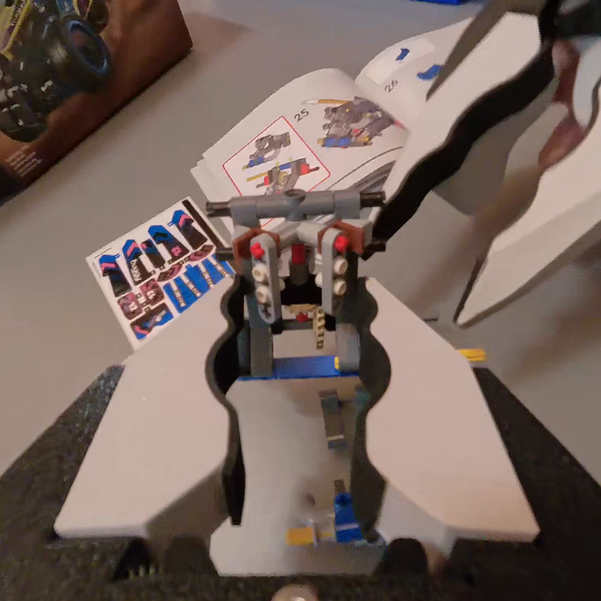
Question: Okay, how far behind the spot at pixel (371, 90) does the spot at pixel (245, 10) sit?
A) 9.6cm
B) 14.2cm
C) 20.8cm
Answer: A) 9.6cm

Question: Okay, how far behind the spot at pixel (12, 24) does the spot at pixel (443, 9) sit?
A) 8.8cm
B) 4.3cm
C) 18.1cm
Answer: A) 8.8cm

Question: Okay, how far behind the spot at pixel (523, 109) does the spot at pixel (278, 144) sit?
A) 90.6cm
B) 22.2cm
C) 11.0cm
D) 44.8cm
Answer: C) 11.0cm

Question: Depth to the spot at pixel (51, 293), please.
A) 13.5cm
B) 26.3cm
Answer: B) 26.3cm

Question: How far off is the spot at pixel (51, 293) from the spot at pixel (443, 9)?
A) 60.0cm
B) 97.0cm
C) 37.2cm
D) 23.0cm
Answer: C) 37.2cm

Question: Q: distance between the spot at pixel (245, 10) and the spot at pixel (278, 144)?
A) 4.5cm
B) 9.8cm
C) 2.1cm
D) 21.2cm
Answer: D) 21.2cm

